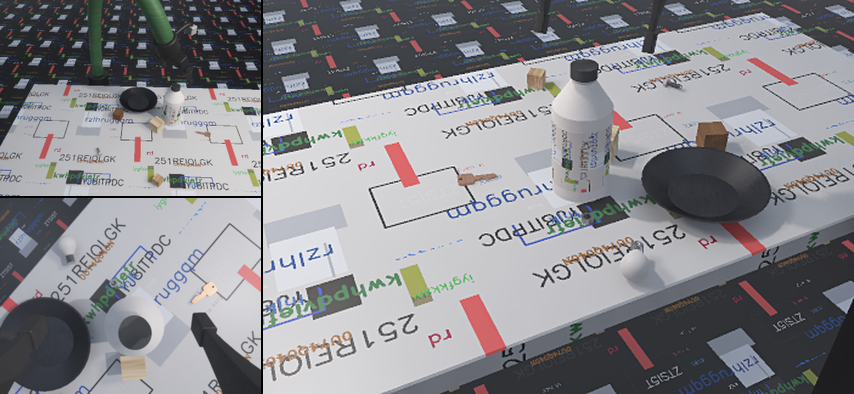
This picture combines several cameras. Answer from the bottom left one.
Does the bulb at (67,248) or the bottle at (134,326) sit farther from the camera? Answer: The bulb.
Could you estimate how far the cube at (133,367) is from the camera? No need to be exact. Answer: Around 12 inches.
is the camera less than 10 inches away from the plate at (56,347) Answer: Nope.
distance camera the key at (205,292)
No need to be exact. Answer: Around 13 inches.
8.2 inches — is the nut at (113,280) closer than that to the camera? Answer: Nope.
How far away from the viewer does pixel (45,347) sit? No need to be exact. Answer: Around 13 inches.
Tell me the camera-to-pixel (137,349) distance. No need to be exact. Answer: Around 7 inches.
